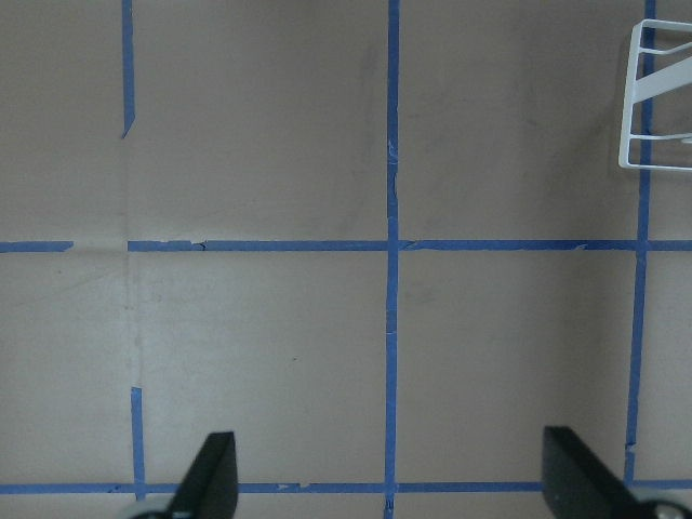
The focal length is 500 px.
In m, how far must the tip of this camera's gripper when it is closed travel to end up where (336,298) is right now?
0.320

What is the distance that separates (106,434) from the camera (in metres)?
0.486

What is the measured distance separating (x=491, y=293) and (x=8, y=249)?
1.511 feet

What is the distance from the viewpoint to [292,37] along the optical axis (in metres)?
0.457

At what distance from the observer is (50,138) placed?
462 mm

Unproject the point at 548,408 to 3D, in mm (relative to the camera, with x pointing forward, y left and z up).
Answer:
(490, -193, -149)

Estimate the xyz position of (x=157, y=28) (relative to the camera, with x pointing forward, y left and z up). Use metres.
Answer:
(0.455, 0.178, 0.208)

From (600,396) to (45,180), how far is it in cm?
57.0

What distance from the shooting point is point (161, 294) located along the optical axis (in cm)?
47.6

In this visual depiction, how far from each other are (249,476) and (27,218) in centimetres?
32.5

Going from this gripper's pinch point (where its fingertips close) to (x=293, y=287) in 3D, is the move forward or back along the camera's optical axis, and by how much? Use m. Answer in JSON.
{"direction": "forward", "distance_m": 0.317}

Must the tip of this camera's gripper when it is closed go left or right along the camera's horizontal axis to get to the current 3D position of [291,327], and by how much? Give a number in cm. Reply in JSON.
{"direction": "left", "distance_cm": 6.9}

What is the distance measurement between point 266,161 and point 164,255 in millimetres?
131

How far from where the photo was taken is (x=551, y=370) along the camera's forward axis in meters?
0.487

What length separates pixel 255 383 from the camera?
0.484 meters

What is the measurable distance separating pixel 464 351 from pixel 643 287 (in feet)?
0.604

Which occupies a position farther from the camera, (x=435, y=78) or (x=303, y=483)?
(x=303, y=483)

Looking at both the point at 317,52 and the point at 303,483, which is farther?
the point at 303,483

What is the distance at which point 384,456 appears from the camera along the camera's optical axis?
0.492m

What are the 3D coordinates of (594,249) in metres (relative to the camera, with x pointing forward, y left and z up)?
(0.478, -0.231, 0.007)

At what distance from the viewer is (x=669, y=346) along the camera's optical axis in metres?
0.487

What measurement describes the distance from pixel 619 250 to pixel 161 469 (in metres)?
0.493

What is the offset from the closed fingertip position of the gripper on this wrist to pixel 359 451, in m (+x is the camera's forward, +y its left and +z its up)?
(0.332, 0.004, -0.132)

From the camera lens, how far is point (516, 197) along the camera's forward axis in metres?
0.473
